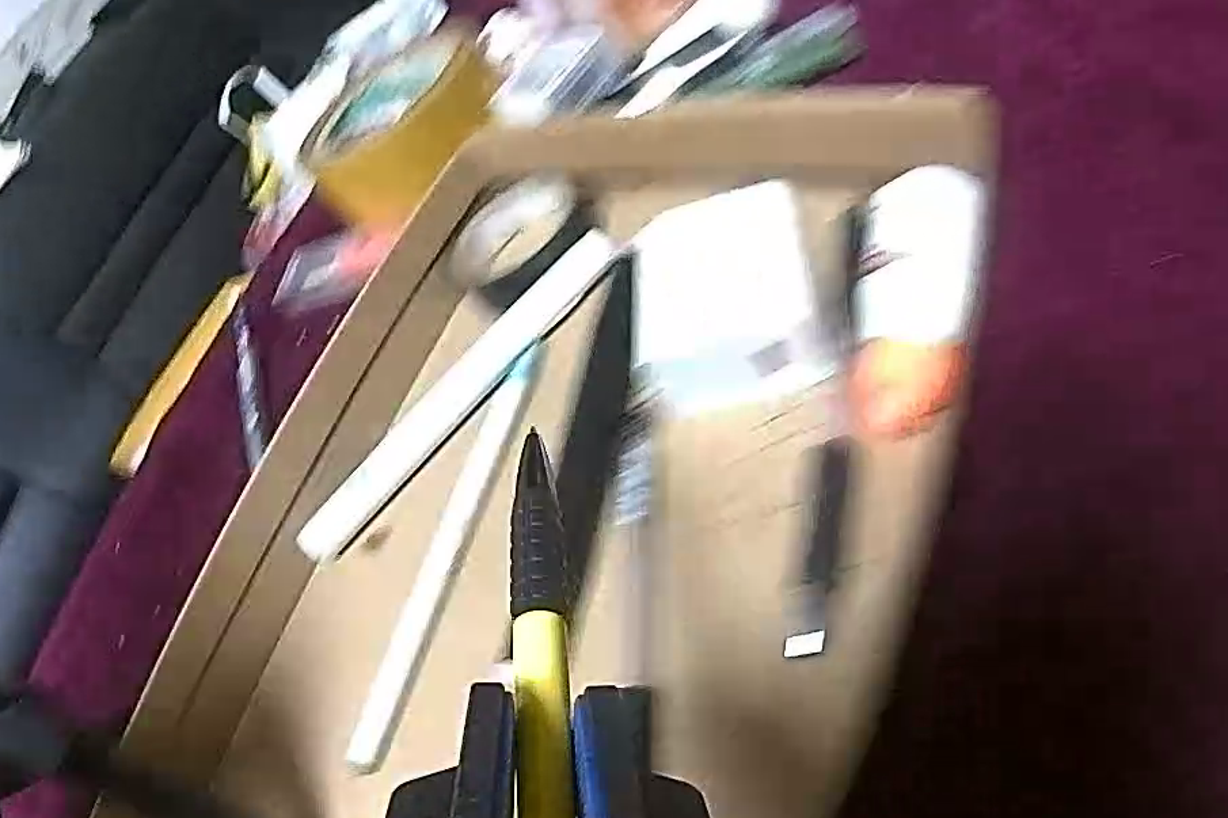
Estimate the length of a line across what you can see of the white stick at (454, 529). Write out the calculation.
True size ≈ 14.5 cm
Endpoints: (357, 770), (526, 355)
Size in the image = √((526 - 357)² + (770 - 355)²) = 448 px
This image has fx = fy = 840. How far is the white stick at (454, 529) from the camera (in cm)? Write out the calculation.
Distance from the camera = focal length × true size / size in the image = 840 × 14.5 / 448 = 27.2 cm
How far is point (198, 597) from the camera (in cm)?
26.6
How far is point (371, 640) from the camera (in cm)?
26.2
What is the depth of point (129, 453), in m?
1.034
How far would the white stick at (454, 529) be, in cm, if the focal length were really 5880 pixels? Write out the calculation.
Distance from the camera = focal length × true size / size in the image = 5880 × 14.5 / 448 = 190.3 cm
